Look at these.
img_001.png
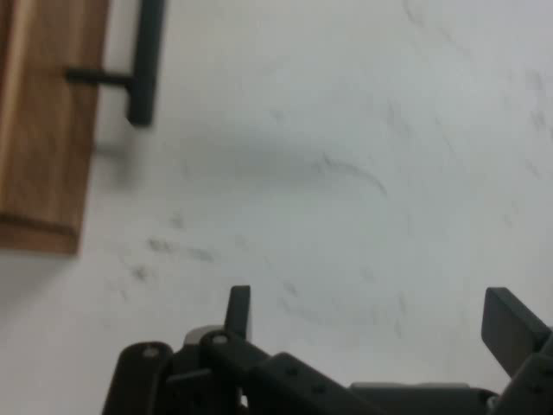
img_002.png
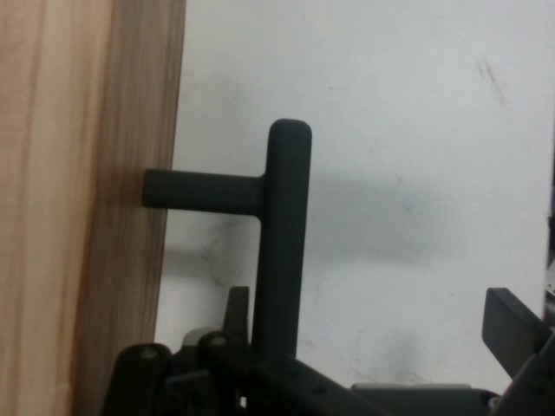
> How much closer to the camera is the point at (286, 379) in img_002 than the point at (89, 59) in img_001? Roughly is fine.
25 cm.
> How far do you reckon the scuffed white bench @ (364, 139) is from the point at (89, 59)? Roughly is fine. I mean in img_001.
20 cm.
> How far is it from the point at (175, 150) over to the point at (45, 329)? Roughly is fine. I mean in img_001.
16 cm.
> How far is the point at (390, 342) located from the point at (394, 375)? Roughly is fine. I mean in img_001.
2 cm.
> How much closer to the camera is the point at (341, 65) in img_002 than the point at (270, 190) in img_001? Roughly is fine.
13 cm.
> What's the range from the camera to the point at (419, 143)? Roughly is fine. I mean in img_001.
39 cm.
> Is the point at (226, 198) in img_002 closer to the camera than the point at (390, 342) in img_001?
Yes.
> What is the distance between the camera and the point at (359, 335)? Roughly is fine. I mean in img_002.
25 cm.
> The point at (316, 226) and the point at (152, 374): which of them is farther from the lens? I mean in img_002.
The point at (316, 226).
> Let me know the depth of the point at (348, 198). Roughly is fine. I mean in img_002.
25 cm.
